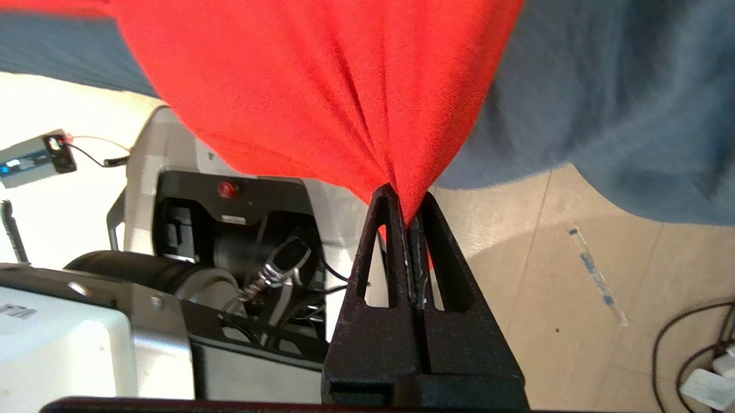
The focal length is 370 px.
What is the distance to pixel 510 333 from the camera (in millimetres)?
843

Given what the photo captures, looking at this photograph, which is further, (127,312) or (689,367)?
(689,367)

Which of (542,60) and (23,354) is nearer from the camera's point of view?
(542,60)

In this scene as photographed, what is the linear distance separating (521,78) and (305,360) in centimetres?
21.2

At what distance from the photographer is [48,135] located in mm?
969

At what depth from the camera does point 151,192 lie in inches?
24.67

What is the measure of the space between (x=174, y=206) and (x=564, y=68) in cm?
66.8

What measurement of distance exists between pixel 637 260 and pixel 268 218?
0.714 metres

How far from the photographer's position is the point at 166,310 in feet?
1.014

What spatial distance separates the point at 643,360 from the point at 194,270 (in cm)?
89.7

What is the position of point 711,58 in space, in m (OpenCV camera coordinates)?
(0.116, -0.050, 0.123)

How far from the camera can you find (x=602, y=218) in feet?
2.371

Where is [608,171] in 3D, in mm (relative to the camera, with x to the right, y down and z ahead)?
(134, -19, 204)

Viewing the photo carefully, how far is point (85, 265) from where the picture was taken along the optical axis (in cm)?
41.8

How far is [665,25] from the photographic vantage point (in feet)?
0.409

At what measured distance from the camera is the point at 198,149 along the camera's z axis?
570 mm

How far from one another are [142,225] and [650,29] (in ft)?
2.390

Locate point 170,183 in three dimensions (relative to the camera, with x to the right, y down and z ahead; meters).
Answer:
(-0.329, -0.038, 0.615)

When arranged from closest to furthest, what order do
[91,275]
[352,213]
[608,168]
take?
[608,168] < [91,275] < [352,213]

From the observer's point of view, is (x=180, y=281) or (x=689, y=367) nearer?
(x=180, y=281)

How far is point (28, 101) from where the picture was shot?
0.985 m

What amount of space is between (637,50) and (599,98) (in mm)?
22

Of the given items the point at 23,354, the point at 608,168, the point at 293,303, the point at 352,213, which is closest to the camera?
the point at 608,168
